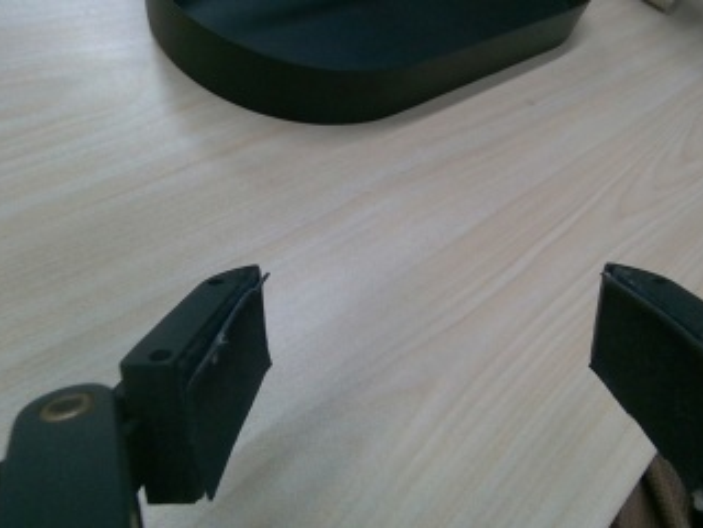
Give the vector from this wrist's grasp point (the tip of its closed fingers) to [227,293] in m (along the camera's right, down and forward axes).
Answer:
(-0.040, -0.002, -0.025)

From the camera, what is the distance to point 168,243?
0.171 meters

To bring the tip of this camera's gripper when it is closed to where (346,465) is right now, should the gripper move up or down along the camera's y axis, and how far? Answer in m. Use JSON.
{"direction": "down", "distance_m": 0.053}

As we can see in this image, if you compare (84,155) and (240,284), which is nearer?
(240,284)

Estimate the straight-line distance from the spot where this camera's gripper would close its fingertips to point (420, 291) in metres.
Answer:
0.069

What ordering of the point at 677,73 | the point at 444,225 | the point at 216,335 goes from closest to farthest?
the point at 216,335
the point at 444,225
the point at 677,73

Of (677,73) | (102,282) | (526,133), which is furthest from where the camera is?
(677,73)

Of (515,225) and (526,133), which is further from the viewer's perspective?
(526,133)

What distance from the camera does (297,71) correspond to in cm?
19.2

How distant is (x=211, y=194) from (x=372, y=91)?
82 millimetres

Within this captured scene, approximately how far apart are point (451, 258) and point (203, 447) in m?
0.139

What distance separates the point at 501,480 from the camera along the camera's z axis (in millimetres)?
150

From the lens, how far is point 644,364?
0.080 meters

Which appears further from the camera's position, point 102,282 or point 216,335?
point 102,282

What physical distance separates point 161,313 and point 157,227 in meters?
0.034

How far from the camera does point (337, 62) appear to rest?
0.795ft

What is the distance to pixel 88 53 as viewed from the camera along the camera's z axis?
0.687 feet

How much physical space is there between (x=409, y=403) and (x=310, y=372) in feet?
0.112

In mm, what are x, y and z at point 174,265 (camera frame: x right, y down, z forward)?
(-60, 0, 167)

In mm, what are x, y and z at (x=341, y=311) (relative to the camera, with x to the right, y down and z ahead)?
(-3, 17, 171)

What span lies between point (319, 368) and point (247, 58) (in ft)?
0.407

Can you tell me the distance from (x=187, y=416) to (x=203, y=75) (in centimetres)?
17.8

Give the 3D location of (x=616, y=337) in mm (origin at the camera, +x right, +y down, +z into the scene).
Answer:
(51, 14, 88)

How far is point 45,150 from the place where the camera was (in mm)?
180

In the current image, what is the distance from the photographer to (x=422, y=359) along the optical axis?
0.547 feet

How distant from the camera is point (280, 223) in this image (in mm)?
185

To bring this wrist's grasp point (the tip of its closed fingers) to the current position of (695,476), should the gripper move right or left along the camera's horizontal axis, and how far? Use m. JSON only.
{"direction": "right", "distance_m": 0.035}
